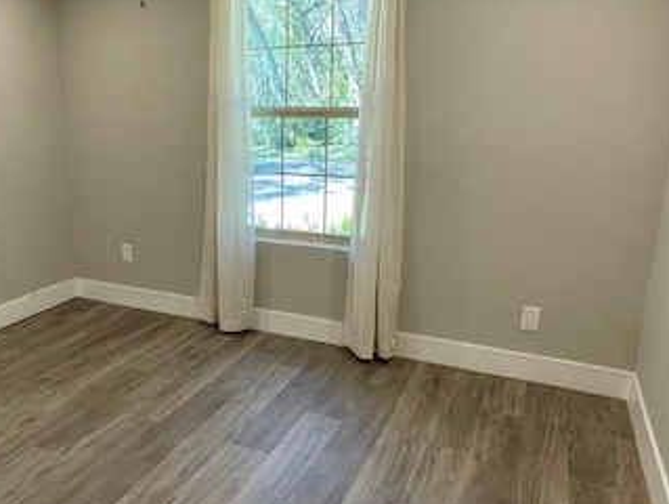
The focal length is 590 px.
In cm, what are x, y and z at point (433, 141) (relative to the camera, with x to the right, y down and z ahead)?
(48, -58, 324)

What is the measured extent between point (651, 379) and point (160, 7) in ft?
10.8

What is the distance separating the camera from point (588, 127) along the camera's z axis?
3.00 m

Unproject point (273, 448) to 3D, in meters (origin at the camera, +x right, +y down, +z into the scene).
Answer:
(-0.28, 0.84, 2.50)

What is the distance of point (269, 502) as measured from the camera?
2.14 meters

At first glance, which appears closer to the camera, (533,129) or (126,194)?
(533,129)

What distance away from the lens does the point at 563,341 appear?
3.23 meters

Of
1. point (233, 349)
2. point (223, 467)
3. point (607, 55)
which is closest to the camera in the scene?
point (223, 467)

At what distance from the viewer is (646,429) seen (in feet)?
8.65

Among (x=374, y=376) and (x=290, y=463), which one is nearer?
(x=290, y=463)

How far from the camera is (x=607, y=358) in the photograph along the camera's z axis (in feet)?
10.4

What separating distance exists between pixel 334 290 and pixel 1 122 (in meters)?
2.34

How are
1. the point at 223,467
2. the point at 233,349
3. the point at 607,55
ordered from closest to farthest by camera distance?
the point at 223,467 → the point at 607,55 → the point at 233,349

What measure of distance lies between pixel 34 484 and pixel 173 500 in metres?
0.56

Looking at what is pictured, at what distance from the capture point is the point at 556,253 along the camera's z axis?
3155 mm

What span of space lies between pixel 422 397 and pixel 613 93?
1669mm

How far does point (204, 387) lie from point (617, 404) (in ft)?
6.65

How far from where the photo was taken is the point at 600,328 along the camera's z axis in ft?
10.4

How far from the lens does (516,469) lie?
250 centimetres

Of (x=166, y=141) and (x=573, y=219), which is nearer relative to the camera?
(x=573, y=219)

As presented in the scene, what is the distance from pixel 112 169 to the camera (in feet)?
12.9

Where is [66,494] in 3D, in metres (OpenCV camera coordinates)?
(-1.01, 0.91, 2.06)

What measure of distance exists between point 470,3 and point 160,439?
8.35 feet
